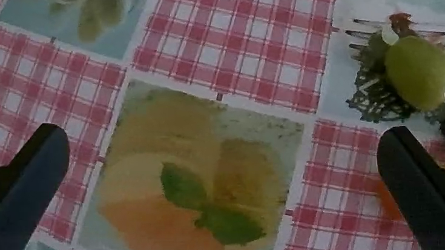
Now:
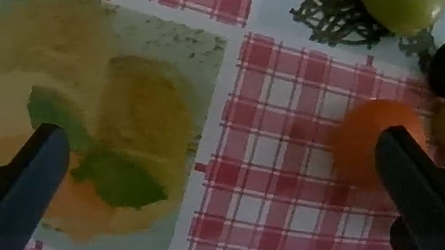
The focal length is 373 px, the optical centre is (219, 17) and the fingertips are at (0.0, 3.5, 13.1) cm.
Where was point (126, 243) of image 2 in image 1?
out of view
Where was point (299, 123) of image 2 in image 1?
[355, 178]
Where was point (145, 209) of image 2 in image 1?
[248, 245]
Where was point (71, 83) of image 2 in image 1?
[192, 160]
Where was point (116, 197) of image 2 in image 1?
[226, 238]
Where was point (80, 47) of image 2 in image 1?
[198, 135]
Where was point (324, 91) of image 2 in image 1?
[372, 155]
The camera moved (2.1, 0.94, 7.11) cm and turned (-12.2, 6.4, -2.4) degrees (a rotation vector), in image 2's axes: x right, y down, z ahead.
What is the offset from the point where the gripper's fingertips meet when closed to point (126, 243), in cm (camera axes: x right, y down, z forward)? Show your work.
Same point in image 1: out of view, so can't triangulate
Depth ≈ 13.2 cm
Right of the camera ≈ -3.9 cm
Down from the camera ≈ 9.5 cm
From the fingertips = (right, down, depth) − fingertips = (-3.9, 9.5, 13.2) − (0.0, 3.5, 13.1) = (-3.9, 6.0, 0.1) cm
Between the fingers? no
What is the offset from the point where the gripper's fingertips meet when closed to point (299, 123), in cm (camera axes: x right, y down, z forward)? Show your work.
Same point in image 1: (355, 178)
Lens distortion: too large to triangulate
Depth ≈ 15.3 cm
Right of the camera ≈ 3.4 cm
Down from the camera ≈ 4.6 cm
From the fingertips = (right, down, depth) − fingertips = (3.4, 4.6, 15.3) − (0.0, 3.5, 13.1) = (3.4, 1.1, 2.2) cm
Between the fingers? no
